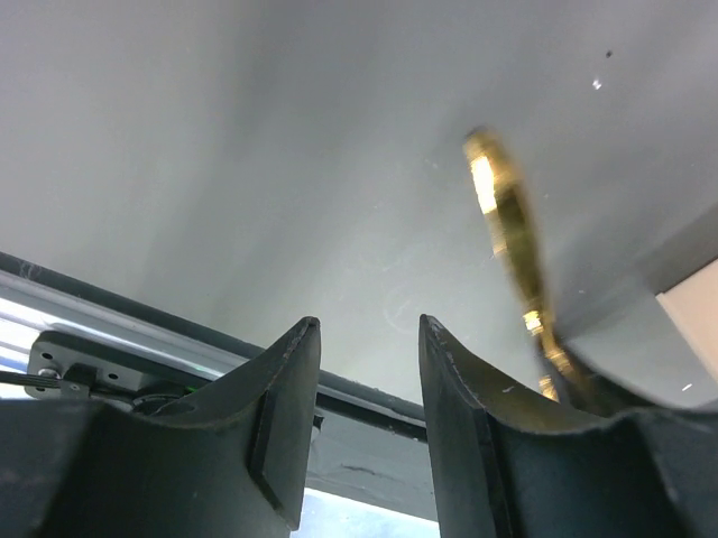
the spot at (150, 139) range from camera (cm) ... 19.4
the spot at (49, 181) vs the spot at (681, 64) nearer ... spot at (681, 64)
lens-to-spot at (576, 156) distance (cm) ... 20.0
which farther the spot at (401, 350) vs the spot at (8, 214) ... spot at (401, 350)
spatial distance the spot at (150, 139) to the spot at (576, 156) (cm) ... 19.3
